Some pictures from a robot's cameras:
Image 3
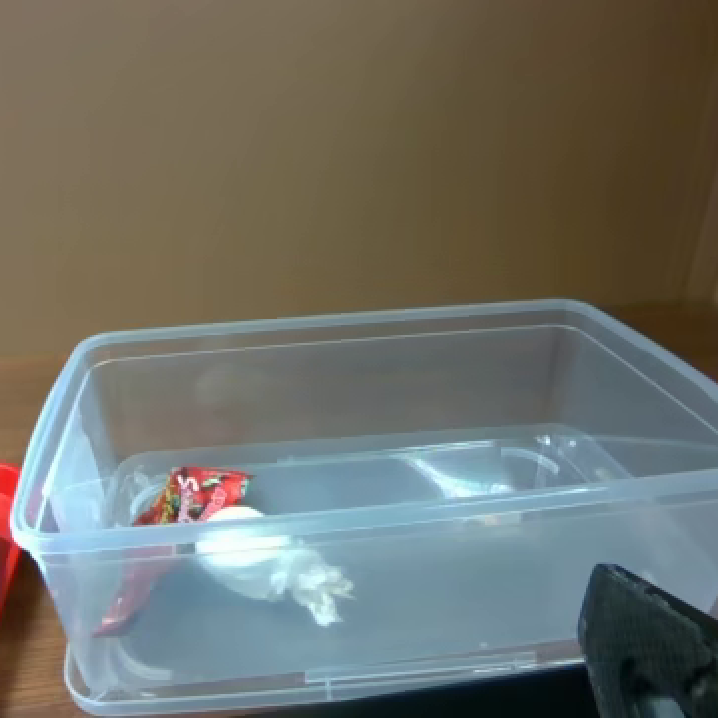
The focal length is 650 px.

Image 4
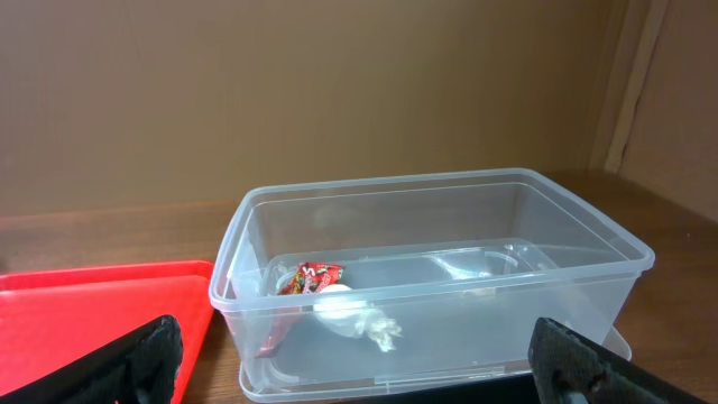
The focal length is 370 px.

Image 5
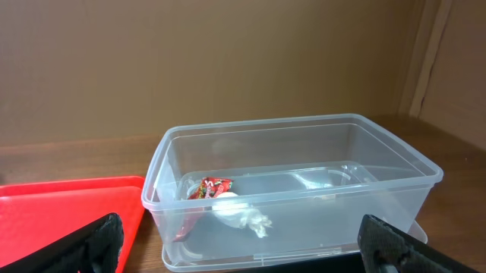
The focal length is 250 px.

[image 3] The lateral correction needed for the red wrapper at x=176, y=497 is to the left.
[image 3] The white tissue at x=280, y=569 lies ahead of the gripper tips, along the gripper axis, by 0.116 m.
